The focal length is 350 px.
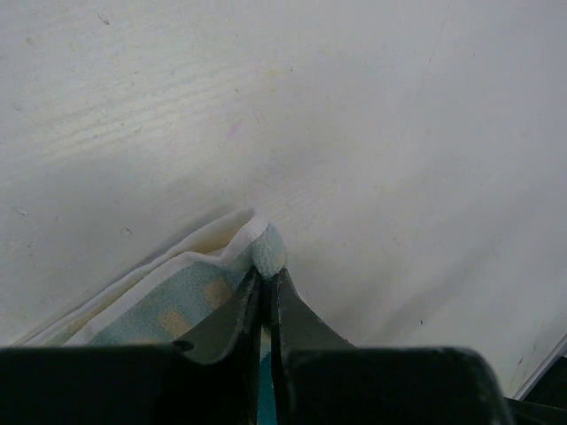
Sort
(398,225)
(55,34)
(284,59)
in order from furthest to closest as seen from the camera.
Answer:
1. (398,225)
2. (284,59)
3. (55,34)

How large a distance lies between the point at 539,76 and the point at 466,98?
10.1cm

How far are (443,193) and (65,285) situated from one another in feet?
0.818

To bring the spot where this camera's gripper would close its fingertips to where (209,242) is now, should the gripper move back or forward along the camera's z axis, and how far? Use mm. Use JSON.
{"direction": "forward", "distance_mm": 32}

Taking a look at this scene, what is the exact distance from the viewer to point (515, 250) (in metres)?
0.319

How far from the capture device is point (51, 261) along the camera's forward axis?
150mm

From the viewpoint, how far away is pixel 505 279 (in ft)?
1.044

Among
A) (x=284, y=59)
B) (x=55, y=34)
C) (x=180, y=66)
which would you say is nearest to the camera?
(x=55, y=34)

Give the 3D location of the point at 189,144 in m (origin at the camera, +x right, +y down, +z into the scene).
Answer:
(-0.050, -0.035, 0.172)

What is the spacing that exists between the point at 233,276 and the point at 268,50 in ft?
0.397

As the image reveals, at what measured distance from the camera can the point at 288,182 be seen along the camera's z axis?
20.0cm

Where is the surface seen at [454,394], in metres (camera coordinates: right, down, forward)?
(0.015, 0.016, 0.031)

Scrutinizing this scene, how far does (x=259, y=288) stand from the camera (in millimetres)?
122

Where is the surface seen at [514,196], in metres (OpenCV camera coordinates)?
(0.202, -0.017, 0.308)

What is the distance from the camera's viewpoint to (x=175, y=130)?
0.168m

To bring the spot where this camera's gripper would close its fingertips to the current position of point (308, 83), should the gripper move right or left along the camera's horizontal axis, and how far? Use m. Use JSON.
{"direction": "right", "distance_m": 0.019}

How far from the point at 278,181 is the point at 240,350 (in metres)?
0.137

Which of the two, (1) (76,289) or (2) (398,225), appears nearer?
(1) (76,289)

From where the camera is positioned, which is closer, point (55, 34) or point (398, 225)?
point (55, 34)

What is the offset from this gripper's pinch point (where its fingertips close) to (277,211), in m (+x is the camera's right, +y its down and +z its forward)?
(0.002, -0.027, 0.051)

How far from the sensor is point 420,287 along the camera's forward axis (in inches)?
10.42

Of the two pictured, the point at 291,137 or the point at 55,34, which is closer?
the point at 55,34

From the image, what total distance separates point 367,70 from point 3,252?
212 millimetres

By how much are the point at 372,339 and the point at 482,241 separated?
5.26 inches

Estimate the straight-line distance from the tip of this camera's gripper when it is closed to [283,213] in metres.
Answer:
0.059

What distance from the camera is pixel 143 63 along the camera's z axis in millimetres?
158

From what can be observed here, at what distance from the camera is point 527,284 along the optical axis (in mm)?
337
